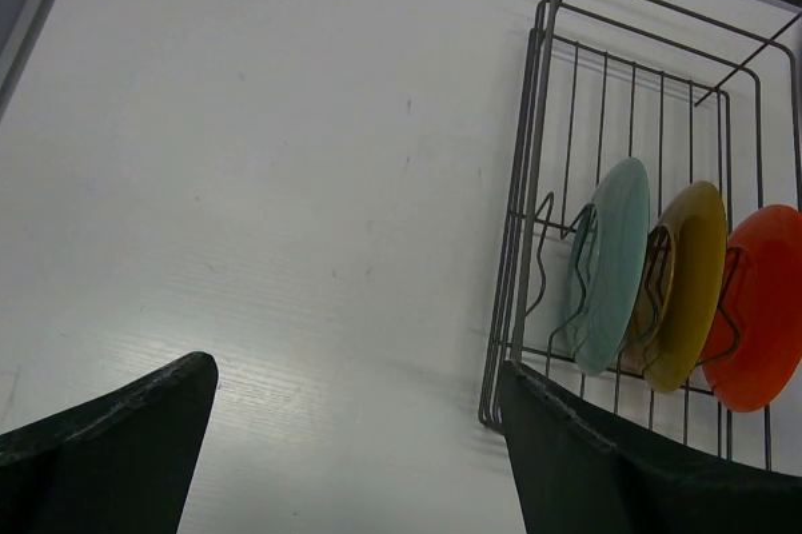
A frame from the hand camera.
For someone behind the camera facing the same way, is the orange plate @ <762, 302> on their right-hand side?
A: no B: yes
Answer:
B
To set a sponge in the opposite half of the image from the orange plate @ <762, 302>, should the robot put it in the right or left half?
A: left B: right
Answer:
A
